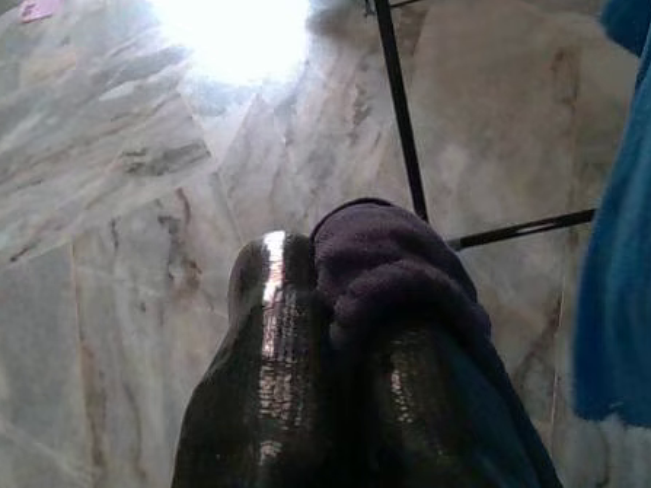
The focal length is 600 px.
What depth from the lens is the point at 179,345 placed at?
35.05 inches

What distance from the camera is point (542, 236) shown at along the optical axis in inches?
34.21

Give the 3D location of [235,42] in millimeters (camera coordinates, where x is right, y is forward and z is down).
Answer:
(-206, 1320, -457)

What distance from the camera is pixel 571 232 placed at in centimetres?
86.3

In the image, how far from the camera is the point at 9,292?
1025 millimetres

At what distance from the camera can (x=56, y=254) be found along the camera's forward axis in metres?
1.056

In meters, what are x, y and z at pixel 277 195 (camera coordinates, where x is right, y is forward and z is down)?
(-0.085, 1.026, -0.084)

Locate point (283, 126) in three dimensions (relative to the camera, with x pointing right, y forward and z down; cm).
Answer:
(-8.2, 112.6, -22.6)

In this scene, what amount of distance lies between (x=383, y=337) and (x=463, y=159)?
961 millimetres

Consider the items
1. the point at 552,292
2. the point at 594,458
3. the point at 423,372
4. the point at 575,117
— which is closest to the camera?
the point at 423,372

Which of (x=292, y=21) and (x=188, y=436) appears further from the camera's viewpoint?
(x=292, y=21)

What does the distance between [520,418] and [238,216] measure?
965 mm

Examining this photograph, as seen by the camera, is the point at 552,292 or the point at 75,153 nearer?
the point at 552,292

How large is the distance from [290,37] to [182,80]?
25.6cm

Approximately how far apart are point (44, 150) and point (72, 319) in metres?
0.470

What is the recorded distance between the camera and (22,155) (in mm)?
1250

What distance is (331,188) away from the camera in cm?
101.2

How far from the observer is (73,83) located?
1.364 meters

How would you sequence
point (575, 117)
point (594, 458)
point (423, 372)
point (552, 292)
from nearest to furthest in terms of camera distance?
point (423, 372)
point (594, 458)
point (552, 292)
point (575, 117)

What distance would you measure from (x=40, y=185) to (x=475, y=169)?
2.804ft

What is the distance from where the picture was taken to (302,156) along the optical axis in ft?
3.509

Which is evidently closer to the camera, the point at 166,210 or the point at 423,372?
the point at 423,372

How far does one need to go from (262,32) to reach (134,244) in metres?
0.593
